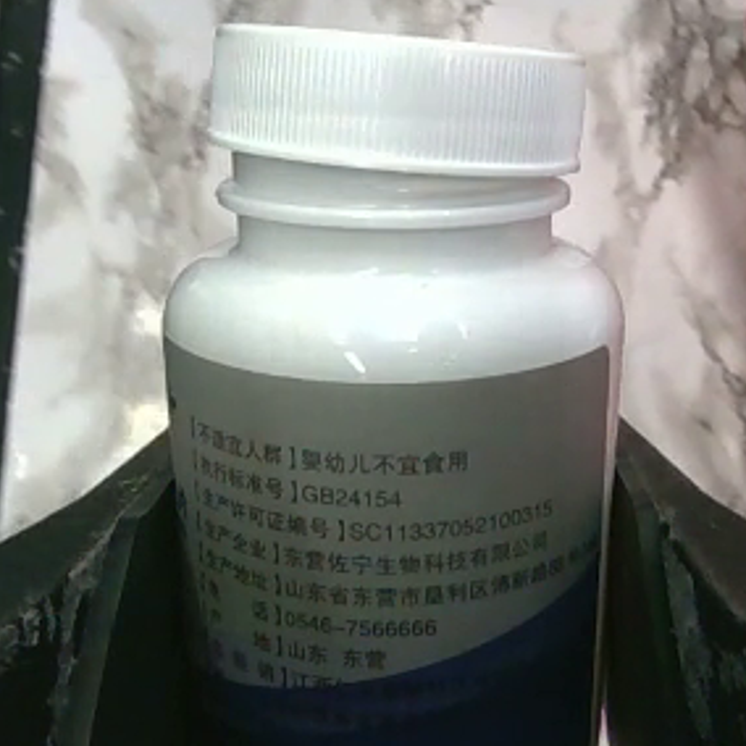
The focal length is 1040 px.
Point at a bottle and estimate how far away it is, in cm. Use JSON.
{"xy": [395, 358], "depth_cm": 9.2}
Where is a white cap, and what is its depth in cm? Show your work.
Location: (313, 95)
Edge pixels: (211, 87), (582, 120)
Apparent size = √((582 − 211)² + (120 − 87)²) = 372 px
Actual size ≈ 3.6 cm
Depth = focal length × actual size ÷ apparent size = 1040 × 3.6 ÷ 372 = 10.1 cm
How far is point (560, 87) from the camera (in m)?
0.099
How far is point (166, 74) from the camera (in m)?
0.503
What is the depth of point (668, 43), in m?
0.511
